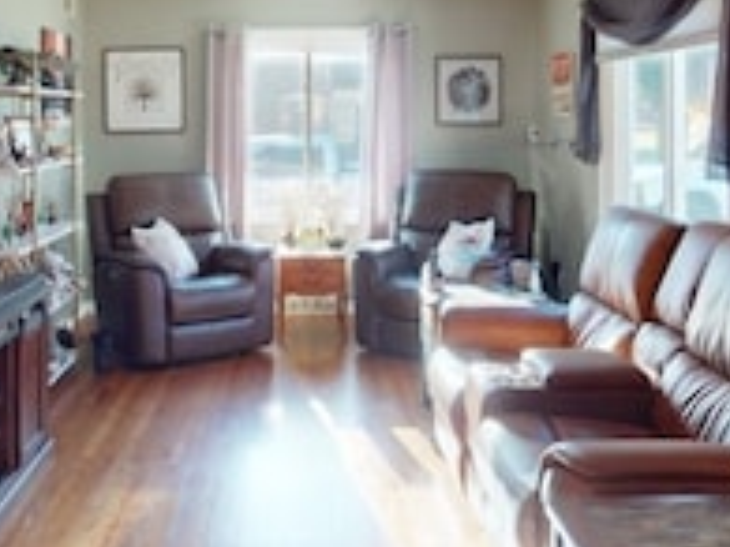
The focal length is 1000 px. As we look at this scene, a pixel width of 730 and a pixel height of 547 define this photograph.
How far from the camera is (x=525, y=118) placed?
709 cm

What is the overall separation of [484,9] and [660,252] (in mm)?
3523

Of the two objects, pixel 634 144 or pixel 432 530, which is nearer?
pixel 432 530

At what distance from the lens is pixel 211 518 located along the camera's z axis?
142 inches

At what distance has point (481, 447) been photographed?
10.7 feet

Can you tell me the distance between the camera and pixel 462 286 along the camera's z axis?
5.21 m

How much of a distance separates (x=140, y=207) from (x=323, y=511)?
318 cm

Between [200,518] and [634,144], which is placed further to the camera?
[634,144]

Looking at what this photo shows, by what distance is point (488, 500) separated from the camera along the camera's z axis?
326cm

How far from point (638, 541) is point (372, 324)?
13.2 feet

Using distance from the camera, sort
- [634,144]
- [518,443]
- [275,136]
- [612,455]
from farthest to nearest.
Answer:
1. [275,136]
2. [634,144]
3. [518,443]
4. [612,455]

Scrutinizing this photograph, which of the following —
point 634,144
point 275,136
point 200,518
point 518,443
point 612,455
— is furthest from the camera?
point 275,136

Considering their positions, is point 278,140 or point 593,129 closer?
point 593,129

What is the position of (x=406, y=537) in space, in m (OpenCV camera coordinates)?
(0.13, 0.89, 3.46)

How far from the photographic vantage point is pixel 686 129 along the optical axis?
483cm

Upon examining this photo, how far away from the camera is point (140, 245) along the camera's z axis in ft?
19.4

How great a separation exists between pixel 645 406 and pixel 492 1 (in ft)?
14.1

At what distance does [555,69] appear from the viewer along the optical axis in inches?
261

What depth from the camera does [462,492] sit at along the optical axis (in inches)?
150

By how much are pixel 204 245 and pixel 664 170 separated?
9.49 ft

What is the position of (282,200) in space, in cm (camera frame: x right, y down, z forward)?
(-61, -53, 712)

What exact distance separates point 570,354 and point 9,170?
9.82 feet

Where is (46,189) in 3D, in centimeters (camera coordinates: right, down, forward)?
(-197, -53, 601)
